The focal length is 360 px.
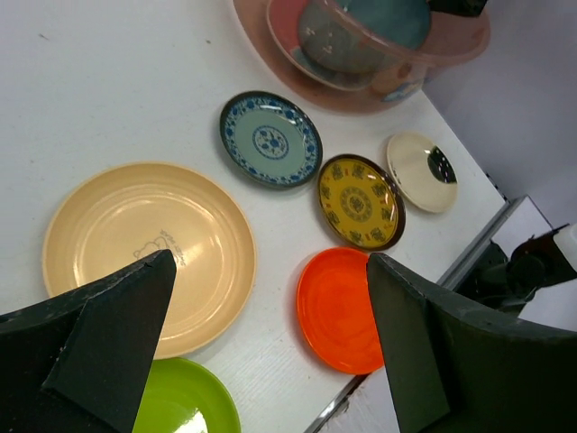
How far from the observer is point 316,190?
49.1cm

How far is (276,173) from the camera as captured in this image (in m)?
0.47

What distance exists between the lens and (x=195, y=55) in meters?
0.49

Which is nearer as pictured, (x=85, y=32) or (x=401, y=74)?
(x=85, y=32)

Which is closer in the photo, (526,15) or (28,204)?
(28,204)

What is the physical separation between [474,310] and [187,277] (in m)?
0.32

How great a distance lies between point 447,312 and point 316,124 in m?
0.49

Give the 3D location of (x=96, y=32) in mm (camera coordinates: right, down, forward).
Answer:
(-231, -232, 434)

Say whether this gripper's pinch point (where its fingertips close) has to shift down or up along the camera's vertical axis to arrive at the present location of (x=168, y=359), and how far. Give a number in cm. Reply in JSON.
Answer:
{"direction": "down", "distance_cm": 11.0}

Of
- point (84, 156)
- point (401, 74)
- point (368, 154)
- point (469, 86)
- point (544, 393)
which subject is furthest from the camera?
point (469, 86)

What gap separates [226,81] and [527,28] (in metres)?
0.52

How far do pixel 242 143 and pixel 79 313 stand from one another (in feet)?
1.31

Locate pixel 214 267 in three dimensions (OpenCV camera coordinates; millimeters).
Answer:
(-73, 51, 384)

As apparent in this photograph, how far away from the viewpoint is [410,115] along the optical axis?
65.7cm

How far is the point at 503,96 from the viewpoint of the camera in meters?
0.66

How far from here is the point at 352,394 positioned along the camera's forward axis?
15.79 inches

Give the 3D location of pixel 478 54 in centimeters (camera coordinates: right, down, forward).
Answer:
(29.0, -24.4, 51.6)

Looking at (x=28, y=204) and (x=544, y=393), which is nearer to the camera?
(x=544, y=393)

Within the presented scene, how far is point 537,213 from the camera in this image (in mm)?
712

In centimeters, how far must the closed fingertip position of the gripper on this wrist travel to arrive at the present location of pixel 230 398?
24.3

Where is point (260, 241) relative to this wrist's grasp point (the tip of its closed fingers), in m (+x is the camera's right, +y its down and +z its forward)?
(-0.020, 0.009, 0.275)

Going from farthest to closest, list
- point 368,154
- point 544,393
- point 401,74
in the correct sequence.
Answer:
point 368,154, point 401,74, point 544,393

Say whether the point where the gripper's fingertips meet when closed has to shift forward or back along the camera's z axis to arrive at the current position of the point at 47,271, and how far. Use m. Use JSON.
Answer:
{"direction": "forward", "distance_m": 0.149}

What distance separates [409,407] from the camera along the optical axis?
10.0 centimetres

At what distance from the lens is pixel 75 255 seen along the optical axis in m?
0.33

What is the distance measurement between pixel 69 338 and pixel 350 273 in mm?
404

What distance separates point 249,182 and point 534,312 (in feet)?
1.76
